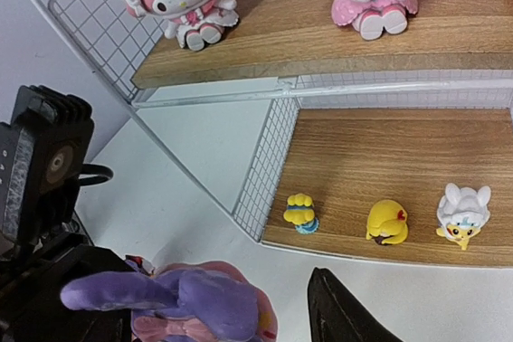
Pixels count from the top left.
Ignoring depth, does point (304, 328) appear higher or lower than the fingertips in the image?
In the image, point (304, 328) appears lower than the fingertips.
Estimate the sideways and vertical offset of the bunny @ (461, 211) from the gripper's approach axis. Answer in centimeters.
The sideways and vertical offset from the gripper's axis to the bunny @ (461, 211) is 19.3 cm to the right and 5.4 cm down.
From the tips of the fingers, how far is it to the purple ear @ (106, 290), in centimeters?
That's about 3.9 cm.
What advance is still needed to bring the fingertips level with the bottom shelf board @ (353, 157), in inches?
The bottom shelf board @ (353, 157): 9.0 in.
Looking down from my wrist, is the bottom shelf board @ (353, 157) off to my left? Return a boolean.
False
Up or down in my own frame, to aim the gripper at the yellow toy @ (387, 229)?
To aim directly at the yellow toy @ (387, 229), the end effector must shift, in its own frame, down.
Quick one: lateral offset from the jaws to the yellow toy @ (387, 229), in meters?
0.141 m to the right, approximately.
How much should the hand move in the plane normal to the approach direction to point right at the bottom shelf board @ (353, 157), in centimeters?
Move 15.6 cm to the right and 9.1 cm down.
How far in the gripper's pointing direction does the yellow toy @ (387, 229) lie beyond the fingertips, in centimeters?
That'd be 10.5 cm.
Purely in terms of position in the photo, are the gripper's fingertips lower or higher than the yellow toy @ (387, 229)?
In the photo, the gripper's fingertips appear lower than the yellow toy @ (387, 229).
